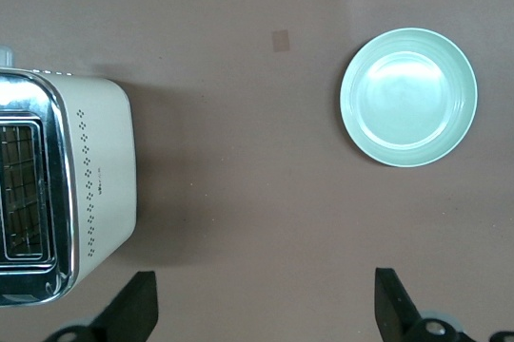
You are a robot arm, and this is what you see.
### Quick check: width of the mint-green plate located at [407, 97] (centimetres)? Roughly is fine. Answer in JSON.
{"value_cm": 20}

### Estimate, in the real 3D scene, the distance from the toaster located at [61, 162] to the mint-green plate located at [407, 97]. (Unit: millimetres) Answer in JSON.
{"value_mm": 447}

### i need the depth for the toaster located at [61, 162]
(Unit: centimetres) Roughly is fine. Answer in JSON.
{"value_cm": 37}

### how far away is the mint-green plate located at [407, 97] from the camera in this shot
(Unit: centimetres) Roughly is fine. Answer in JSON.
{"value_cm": 54}

